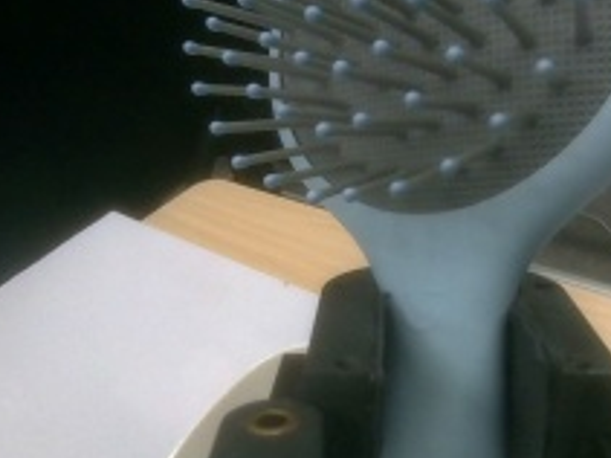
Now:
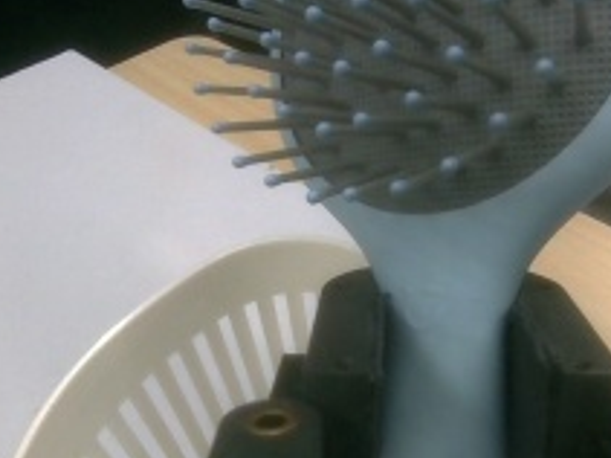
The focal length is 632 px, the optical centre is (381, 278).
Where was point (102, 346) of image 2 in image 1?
[191, 438]
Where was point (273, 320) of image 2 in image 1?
hidden
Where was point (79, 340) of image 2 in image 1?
[157, 446]
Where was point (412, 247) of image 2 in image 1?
moved
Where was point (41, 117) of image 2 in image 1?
[99, 271]
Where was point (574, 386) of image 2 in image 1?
on the gripper
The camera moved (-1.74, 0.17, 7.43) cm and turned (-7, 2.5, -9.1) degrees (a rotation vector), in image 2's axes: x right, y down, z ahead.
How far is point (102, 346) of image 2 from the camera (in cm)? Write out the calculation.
In image 1: (191, 438)
Lens distortion: small
With the camera's turn undone = (191, 438) rotated by (7, -2.5, 9.1) degrees = (148, 326)
Shift in x = 148 - 102 = 46 px
Pixels from centre = 148 - 381 = -233 px
Depth = (focal length × move right - pixels from centre × move ahead) / shift = (632 × (-1.74) - (-233) × 7.43) / 46 = (-1099.68 - (-1731.19)) / 46 = 631.51 / 46 = 13.7 cm
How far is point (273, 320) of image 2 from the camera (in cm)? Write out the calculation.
In image 1: hidden, so can't triangulate
Estimated depth ≈ 17.1 cm
